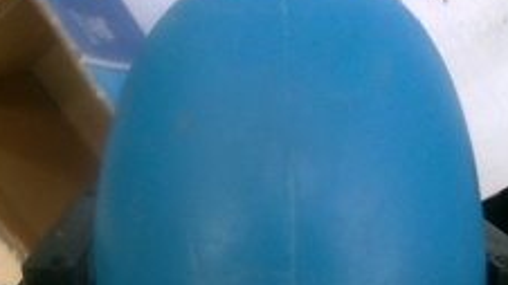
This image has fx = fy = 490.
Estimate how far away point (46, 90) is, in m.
0.395
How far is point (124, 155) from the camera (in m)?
0.078
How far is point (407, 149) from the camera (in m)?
0.072
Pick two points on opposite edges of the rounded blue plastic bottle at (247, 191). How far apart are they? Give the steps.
Physical size: about 6.1 cm
Opposite edges: (100, 194), (478, 187)
Size in pixels = sqrt((478 - 100)^2 + (194 - 187)^2) = 378 px
